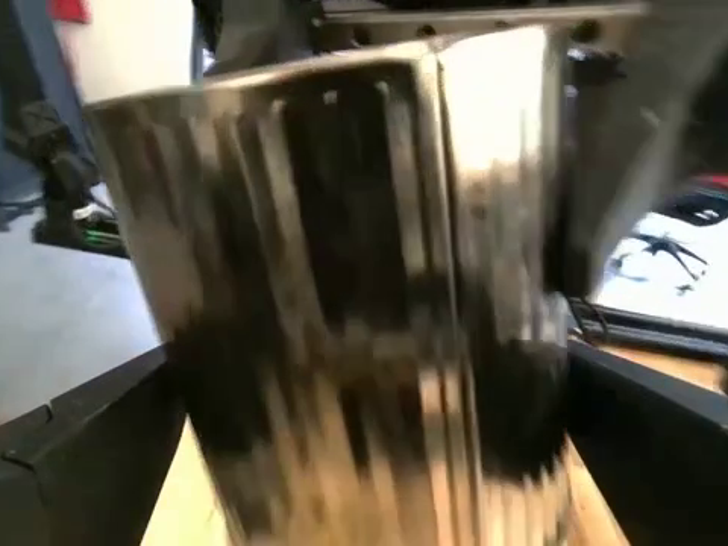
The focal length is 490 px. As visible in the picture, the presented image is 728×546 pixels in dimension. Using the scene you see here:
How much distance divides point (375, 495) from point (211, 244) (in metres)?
0.05

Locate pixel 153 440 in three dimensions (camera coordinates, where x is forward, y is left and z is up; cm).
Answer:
(8.5, 3.8, -3.0)

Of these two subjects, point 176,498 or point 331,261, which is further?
point 176,498

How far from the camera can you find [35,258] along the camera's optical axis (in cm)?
207.7

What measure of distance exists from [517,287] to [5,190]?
9.971 feet

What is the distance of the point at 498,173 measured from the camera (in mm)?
63

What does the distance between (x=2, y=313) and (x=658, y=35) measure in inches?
84.15

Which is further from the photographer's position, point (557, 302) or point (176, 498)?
point (176, 498)

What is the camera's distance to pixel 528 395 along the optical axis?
0.08m

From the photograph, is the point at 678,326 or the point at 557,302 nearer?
the point at 557,302

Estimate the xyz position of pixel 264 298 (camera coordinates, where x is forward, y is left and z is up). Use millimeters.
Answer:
(68, 14, -3)

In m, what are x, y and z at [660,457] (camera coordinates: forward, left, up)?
(0.079, -0.046, -0.029)

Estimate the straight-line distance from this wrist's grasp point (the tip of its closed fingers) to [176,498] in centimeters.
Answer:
30.5

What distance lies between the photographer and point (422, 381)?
70mm

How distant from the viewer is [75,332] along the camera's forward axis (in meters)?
1.71

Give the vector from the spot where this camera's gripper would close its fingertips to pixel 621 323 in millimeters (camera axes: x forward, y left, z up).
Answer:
(579, -345, -50)

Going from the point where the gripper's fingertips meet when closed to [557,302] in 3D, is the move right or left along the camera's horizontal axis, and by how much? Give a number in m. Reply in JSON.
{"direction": "right", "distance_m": 0.026}

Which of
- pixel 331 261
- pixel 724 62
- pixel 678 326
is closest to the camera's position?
pixel 331 261

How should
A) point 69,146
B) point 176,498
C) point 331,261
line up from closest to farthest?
point 331,261, point 176,498, point 69,146

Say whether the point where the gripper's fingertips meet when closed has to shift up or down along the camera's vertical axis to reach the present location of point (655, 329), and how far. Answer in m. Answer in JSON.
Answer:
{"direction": "down", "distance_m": 0.059}

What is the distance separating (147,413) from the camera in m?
0.08

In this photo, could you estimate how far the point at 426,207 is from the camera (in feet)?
0.20

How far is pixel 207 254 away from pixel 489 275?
0.04 m

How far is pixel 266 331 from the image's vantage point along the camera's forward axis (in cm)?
7.0

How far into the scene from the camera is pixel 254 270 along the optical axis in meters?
0.07

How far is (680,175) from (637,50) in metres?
0.03

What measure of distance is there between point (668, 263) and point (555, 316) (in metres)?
3.49
